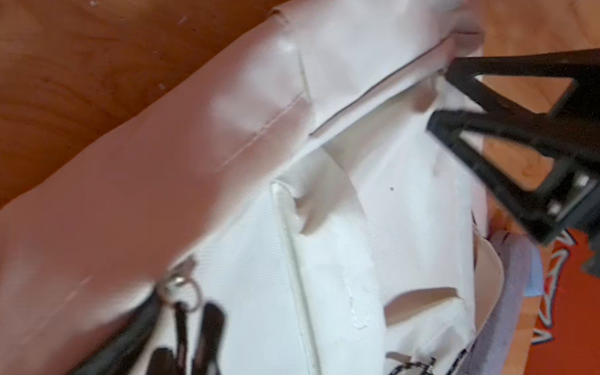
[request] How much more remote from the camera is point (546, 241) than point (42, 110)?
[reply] 11.9 centimetres
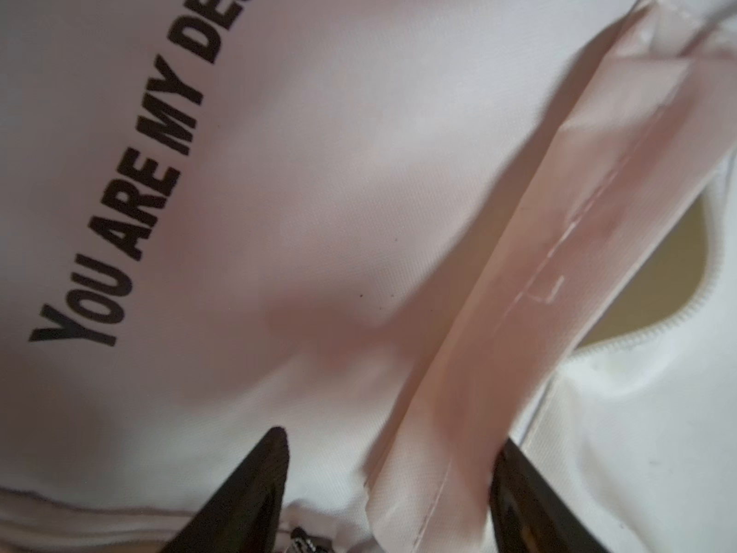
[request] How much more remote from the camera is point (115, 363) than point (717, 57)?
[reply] 4.6 centimetres
